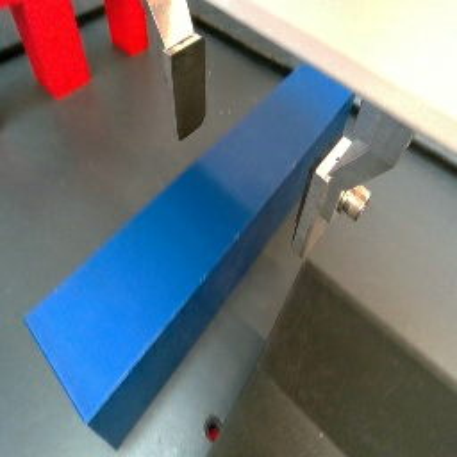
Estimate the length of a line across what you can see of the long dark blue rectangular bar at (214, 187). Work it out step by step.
Real size ≈ 18.4 cm
Edge pixels: (66, 390), (304, 67)
Size in pixels = √((304 - 66)² + (390 - 67)²) = 401 px
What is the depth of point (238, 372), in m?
0.12
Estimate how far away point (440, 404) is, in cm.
9.2
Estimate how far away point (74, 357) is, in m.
0.09
